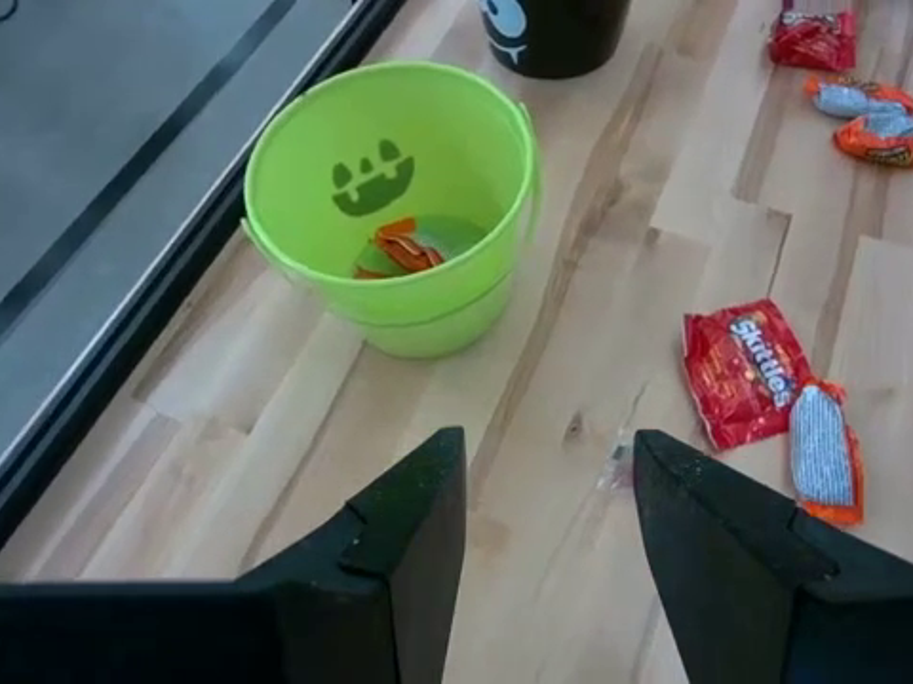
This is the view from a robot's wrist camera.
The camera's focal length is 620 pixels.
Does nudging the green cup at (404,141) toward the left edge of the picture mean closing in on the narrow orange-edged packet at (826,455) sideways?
no
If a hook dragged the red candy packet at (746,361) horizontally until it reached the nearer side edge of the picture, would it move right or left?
right
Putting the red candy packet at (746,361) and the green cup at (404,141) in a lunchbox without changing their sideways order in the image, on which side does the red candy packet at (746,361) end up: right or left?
right
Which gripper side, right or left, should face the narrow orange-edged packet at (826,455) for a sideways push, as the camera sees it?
right
